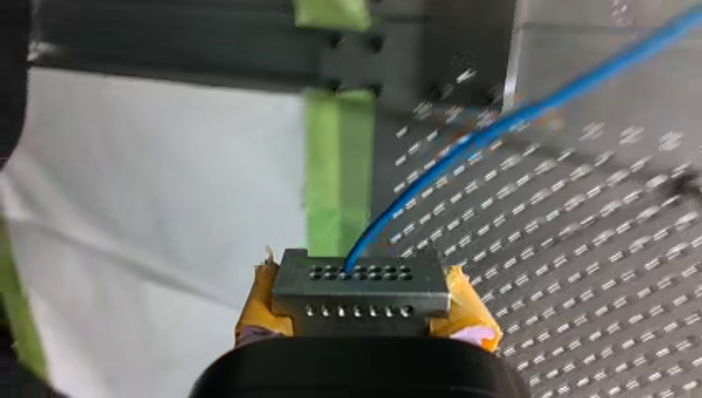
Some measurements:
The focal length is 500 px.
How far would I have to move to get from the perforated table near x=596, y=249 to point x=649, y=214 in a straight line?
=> 1.4 inches
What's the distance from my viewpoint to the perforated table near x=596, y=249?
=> 12.3 inches
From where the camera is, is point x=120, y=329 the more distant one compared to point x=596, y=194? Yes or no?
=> Yes
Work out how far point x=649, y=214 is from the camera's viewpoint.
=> 11.5 inches
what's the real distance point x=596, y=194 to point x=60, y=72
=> 17.3 inches
